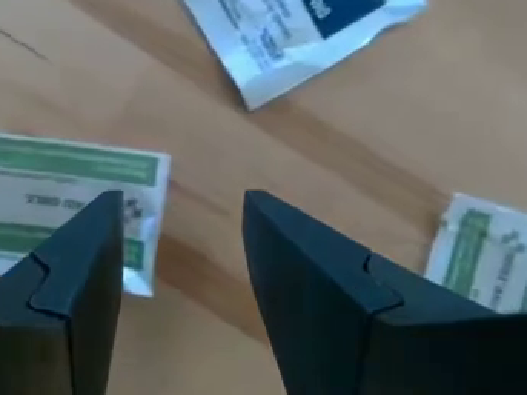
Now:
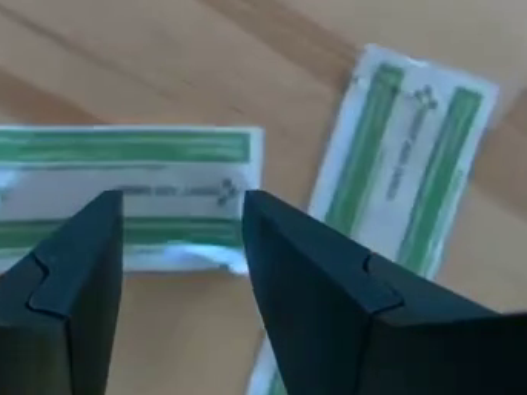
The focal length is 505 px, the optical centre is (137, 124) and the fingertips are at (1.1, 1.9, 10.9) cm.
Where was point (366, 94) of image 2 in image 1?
[455, 238]
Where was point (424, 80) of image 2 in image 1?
[511, 225]
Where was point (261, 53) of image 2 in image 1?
[355, 198]
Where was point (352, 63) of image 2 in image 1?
[441, 210]
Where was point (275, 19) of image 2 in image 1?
[368, 168]
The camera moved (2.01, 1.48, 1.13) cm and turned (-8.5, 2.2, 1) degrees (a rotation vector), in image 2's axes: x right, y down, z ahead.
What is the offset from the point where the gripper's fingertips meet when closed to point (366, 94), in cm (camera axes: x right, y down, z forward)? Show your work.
Match in image 1: (455, 238)
Lens distortion: small
Corrected for the turn = (455, 238) rotated by (8.5, -2.2, -1) degrees = (424, 154)
Shift in y = 154 - 94 = 60 px
Pixels from centre = 154 - 124 = 30 px
Depth = (focal length * move down - pixels from centre * move ahead) / shift = (505 * 1.48 - 30 * 1.13) / 60 = (747.4 - 33.9) / 60 = 713.5 / 60 = 11.9 cm
Right of the camera = (x - centre x) * depth / focal length = (366 - 137) * 11.9 / 505 = 5.4 cm
Down from the camera = (y - centre y) * depth / focal length = (94 - 124) * 11.9 / 505 = -0.7 cm
Offset = (right, down, depth) - fingertips = (5.4, -0.7, 11.9) - (1.1, 1.9, 10.9) = (4.3, -2.6, 1.0) cm
Between the fingers? no
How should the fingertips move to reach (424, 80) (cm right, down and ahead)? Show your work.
Match in image 1: (511, 225)
Lens distortion: small
Corrected for the turn = (511, 225) rotated by (8.5, -2.2, -1) degrees = (477, 141)
Shift in y = 141 - 80 = 61 px
Pixels from centre = 141 - 124 = 17 px
Depth = (focal length * move down - pixels from centre * move ahead) / shift = (505 * 1.48 - 17 * 1.13) / 61 = (747.4 - 19.21) / 61 = 728.19 / 61 = 11.9 cm
Right of the camera = (x - centre x) * depth / focal length = (424 - 137) * 11.9 / 505 = 6.8 cm
Down from the camera = (y - centre y) * depth / focal length = (80 - 124) * 11.9 / 505 = -1.0 cm
Offset = (right, down, depth) - fingertips = (6.8, -1.0, 11.9) - (1.1, 1.9, 10.9) = (5.7, -2.9, 1.0) cm
Between the fingers? no
